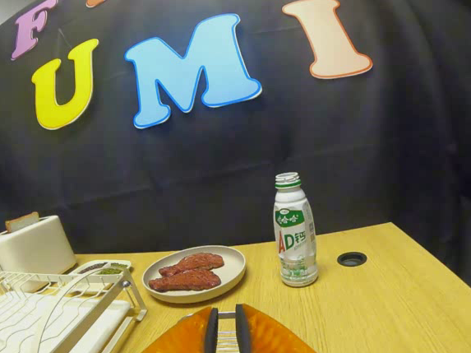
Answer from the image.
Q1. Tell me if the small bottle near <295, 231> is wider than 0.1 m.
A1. No

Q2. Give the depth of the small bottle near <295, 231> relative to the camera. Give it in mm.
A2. 375 mm

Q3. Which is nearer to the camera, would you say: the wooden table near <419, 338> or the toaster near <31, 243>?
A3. The wooden table

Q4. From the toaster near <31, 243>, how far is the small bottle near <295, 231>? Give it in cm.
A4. 58.8 cm

